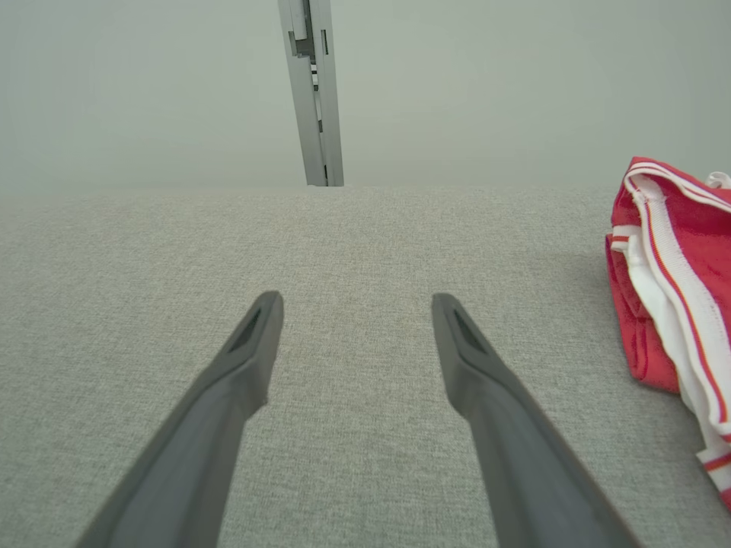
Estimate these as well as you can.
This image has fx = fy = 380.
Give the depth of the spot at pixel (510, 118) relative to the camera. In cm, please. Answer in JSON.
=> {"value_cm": 64.7}
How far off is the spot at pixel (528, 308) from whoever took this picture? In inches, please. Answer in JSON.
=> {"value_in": 9.6}
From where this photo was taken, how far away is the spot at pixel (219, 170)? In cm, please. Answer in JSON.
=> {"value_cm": 73.5}
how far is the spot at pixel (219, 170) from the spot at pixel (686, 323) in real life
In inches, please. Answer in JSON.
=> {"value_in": 29.3}
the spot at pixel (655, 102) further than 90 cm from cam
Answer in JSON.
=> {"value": false}
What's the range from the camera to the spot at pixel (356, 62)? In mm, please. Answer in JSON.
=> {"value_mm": 613}
